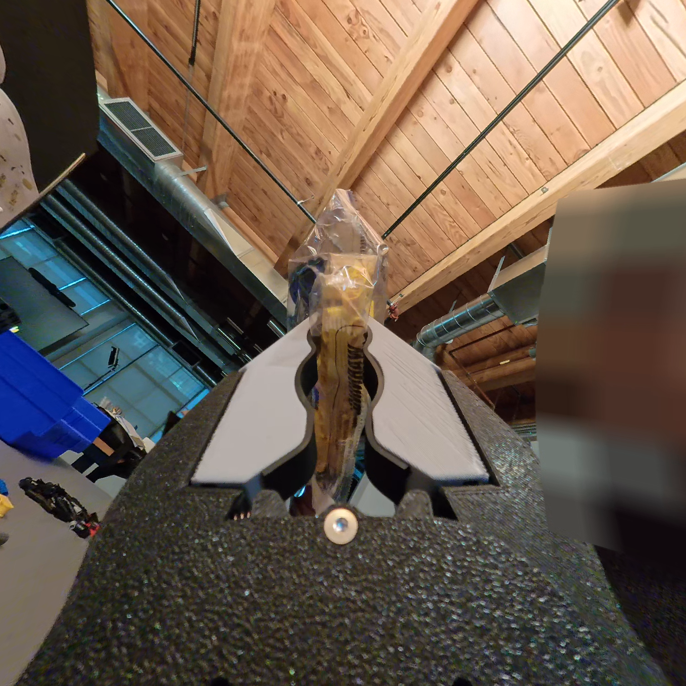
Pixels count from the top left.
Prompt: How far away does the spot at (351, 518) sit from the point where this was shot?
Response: roughly 54 mm

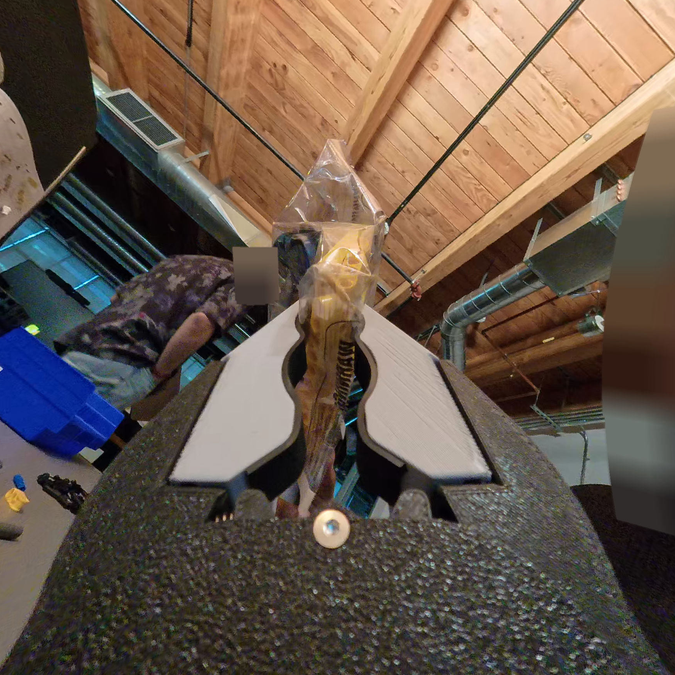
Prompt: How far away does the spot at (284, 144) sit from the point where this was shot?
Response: roughly 3032 mm

